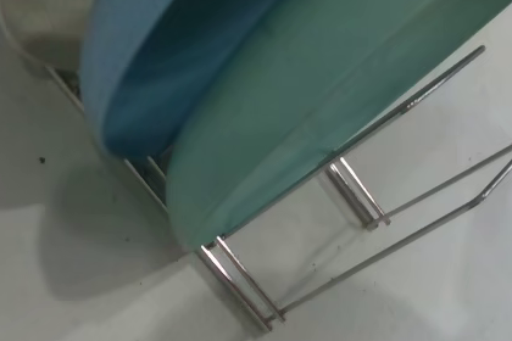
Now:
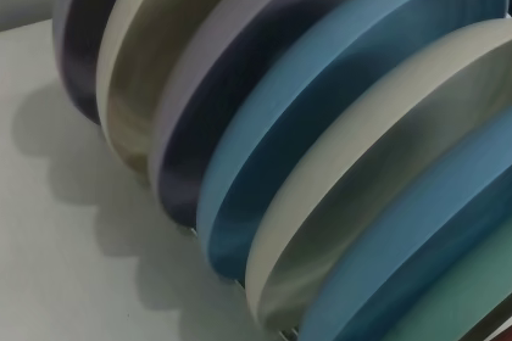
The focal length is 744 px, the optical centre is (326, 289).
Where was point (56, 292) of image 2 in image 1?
out of view
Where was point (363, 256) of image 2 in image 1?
out of view
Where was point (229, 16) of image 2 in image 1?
out of view
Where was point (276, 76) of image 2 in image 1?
out of view
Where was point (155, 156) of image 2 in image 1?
out of view
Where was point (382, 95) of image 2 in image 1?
out of view
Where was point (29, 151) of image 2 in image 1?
out of view
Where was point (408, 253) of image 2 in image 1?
out of view
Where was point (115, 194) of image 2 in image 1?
out of view
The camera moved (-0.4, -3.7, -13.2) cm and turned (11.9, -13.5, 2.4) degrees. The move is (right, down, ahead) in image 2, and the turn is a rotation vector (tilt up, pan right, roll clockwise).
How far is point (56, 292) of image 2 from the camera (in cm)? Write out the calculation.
Match in image 1: out of view, so can't triangulate
Depth ≈ 38.0 cm
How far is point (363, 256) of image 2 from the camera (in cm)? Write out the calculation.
Match in image 1: out of view, so can't triangulate
Depth ≈ 28.9 cm
